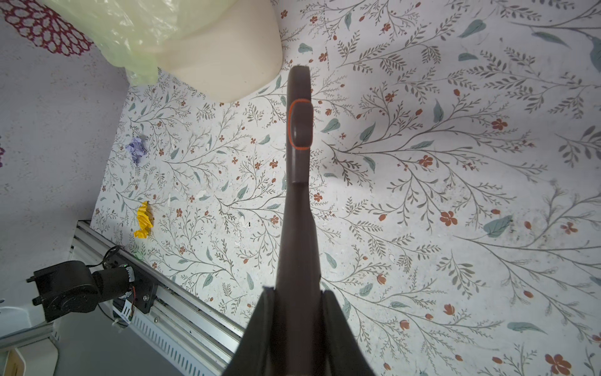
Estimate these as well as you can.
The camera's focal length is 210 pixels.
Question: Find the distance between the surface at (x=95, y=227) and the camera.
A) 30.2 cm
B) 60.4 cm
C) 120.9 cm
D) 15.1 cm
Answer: B

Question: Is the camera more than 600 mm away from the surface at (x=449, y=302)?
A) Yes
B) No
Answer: B

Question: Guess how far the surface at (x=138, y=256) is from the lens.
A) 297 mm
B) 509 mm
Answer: B

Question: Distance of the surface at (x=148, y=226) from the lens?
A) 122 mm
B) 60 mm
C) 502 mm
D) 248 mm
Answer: C

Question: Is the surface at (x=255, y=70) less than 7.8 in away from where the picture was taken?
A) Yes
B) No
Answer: B

